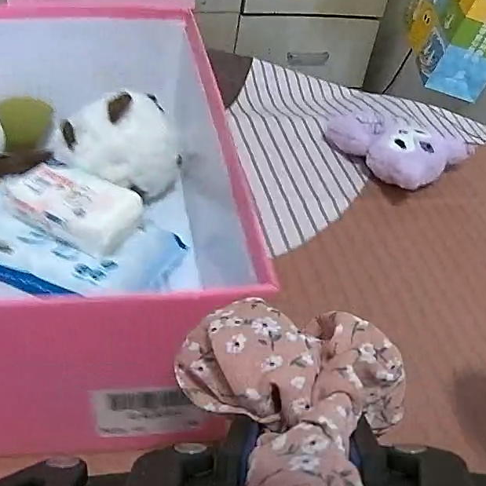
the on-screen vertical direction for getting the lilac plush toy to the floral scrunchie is down
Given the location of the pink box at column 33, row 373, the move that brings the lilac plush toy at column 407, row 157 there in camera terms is 18.7 cm left, 13.3 cm down and 24.0 cm back.
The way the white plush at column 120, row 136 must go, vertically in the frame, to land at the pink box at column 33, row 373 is down.
